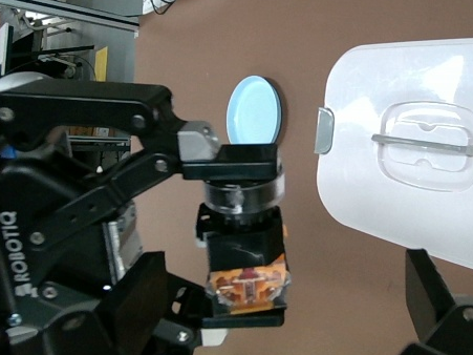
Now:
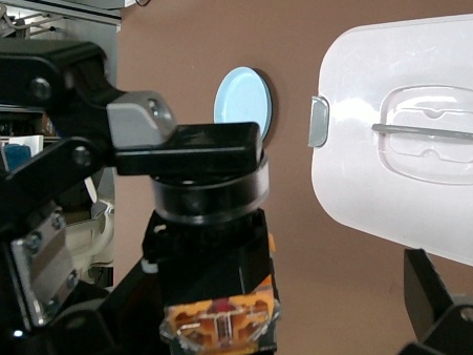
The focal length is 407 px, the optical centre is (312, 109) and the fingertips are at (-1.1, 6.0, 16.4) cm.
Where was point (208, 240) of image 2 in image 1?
[241, 226]
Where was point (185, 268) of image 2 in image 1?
[224, 245]
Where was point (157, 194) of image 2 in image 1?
[207, 192]
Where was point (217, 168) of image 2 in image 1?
[250, 176]
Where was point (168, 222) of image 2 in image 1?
[213, 212]
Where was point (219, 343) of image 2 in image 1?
[246, 301]
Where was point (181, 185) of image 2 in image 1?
[225, 187]
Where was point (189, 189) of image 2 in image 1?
[230, 190]
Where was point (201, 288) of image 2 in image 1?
[235, 260]
